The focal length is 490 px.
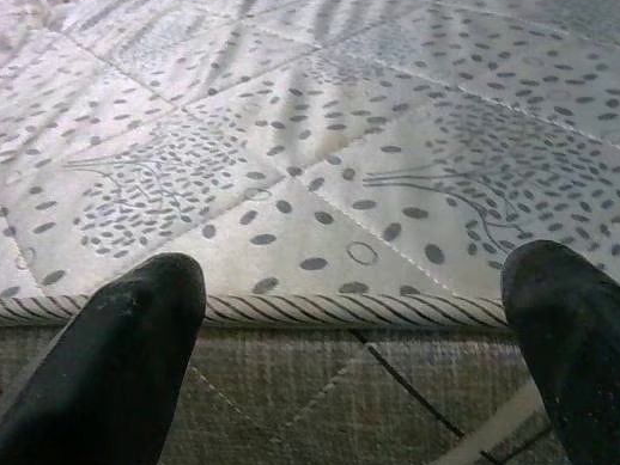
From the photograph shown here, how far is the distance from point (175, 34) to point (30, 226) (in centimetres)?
22.4

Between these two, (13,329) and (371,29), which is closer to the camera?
(13,329)

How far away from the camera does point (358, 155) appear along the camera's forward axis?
8.15 inches

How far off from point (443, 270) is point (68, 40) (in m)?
0.389

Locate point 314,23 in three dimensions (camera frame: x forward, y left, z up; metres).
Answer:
(0.346, -0.003, 0.147)

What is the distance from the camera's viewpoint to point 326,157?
0.210 m

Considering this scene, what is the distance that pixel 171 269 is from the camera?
0.302ft

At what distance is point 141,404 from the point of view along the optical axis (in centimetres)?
7.2

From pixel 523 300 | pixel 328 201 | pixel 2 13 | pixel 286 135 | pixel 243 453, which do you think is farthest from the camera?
pixel 2 13

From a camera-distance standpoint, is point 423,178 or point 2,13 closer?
point 423,178

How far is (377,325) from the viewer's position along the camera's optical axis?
0.142m

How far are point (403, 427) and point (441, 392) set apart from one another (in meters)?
0.017

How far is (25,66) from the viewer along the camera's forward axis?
37.3 centimetres

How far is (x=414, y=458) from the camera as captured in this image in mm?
148

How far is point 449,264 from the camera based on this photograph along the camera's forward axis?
0.153 metres

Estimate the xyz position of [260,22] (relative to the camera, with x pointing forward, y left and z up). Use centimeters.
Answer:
(36.6, 3.7, 15.6)

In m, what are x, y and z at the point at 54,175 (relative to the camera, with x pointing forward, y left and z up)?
(0.237, 0.121, 0.027)

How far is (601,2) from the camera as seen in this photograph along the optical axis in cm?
31.0

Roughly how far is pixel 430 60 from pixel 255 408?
0.211 meters

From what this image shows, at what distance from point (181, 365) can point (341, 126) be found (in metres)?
0.161

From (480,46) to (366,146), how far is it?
4.79 inches

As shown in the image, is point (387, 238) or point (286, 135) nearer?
point (387, 238)

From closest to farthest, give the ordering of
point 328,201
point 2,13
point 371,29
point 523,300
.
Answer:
point 523,300 → point 328,201 → point 371,29 → point 2,13
